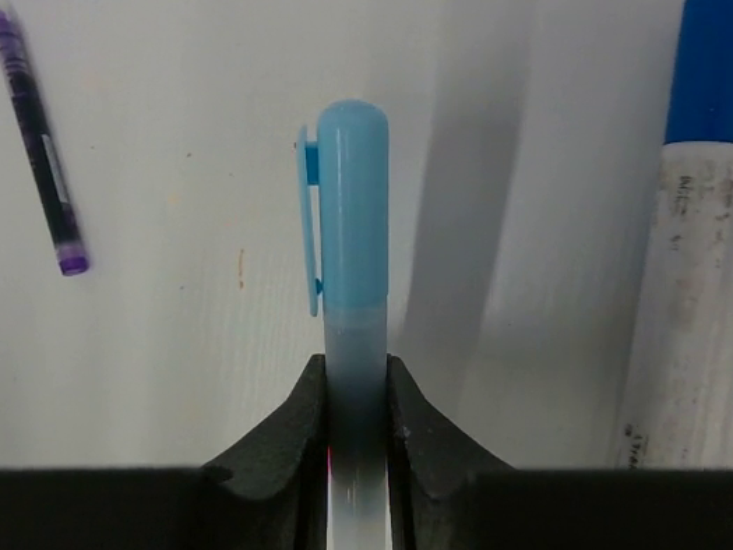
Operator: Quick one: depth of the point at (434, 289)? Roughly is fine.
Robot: Maybe 0.15 meters.
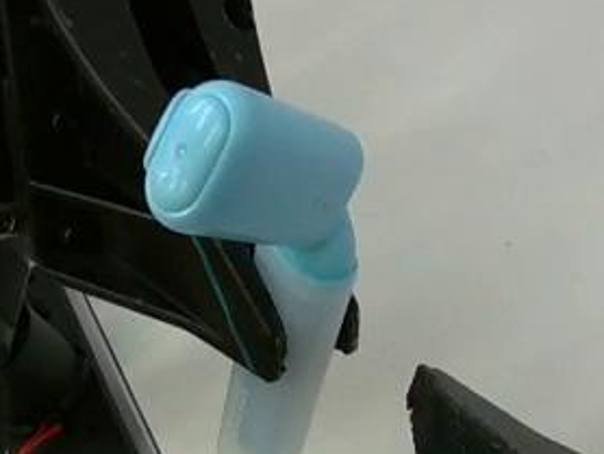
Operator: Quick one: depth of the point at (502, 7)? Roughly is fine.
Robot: Maybe 0.58 meters.
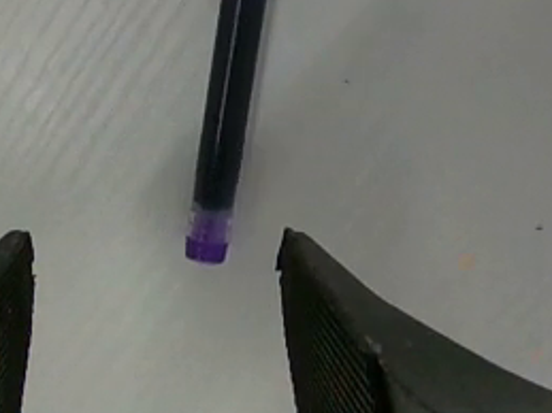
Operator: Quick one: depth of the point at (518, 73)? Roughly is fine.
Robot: Maybe 0.18 meters.
